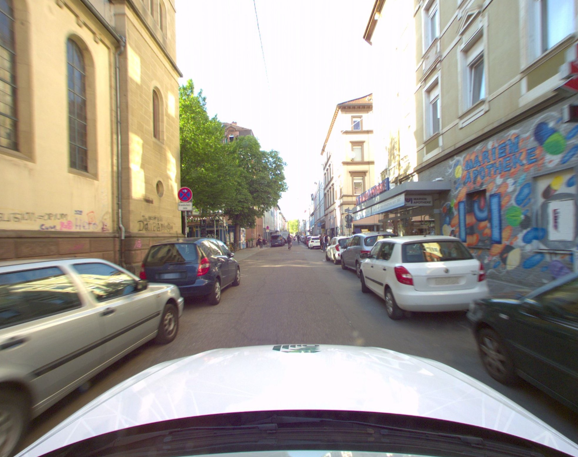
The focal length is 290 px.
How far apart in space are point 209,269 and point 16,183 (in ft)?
17.4

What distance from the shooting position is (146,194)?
12.4 m

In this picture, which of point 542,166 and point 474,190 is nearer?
point 542,166

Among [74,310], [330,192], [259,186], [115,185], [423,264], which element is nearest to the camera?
[74,310]

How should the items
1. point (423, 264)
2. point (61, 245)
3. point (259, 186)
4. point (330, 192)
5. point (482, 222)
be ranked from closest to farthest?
point (423, 264), point (61, 245), point (482, 222), point (259, 186), point (330, 192)

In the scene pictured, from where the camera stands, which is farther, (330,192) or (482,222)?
(330,192)

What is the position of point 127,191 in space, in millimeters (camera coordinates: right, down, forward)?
(-6158, -1360, 10998)

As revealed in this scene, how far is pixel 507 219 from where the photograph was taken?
7586 millimetres

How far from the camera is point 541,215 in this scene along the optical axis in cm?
671

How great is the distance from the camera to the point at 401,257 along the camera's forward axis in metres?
4.97

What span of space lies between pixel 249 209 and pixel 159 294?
27783 mm

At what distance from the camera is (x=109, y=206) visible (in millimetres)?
10559

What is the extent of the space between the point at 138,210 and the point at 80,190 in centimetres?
251

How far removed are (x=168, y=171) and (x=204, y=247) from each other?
956cm

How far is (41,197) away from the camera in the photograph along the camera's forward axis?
7.76m

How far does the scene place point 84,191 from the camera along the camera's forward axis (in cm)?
933

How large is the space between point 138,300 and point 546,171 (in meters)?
8.46

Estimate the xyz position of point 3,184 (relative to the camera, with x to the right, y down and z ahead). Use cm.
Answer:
(-667, -101, 680)

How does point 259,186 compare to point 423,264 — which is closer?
point 423,264

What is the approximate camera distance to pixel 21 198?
721 cm

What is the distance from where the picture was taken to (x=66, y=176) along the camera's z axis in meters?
8.68

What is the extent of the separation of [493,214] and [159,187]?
1324 centimetres

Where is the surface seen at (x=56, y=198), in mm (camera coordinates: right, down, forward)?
(-6637, -833, 8264)
